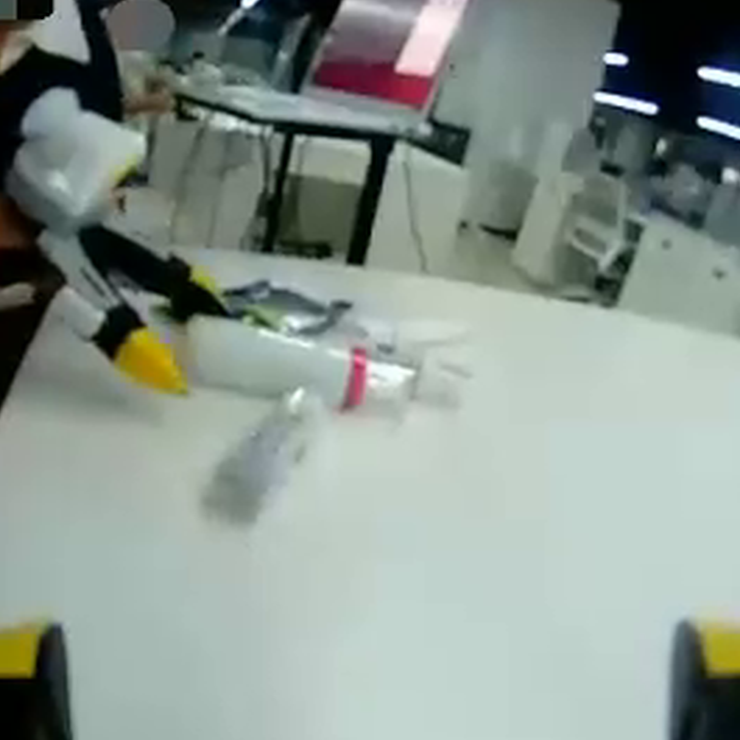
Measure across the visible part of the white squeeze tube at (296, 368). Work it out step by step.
True size ≈ 21.1 cm
Edges: (189, 346), (457, 403)
Size in the image = √((457 − 189)² + (403 − 346)²) = 274 px
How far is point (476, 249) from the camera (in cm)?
445.8
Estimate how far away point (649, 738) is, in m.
0.22
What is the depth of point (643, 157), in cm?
526.5
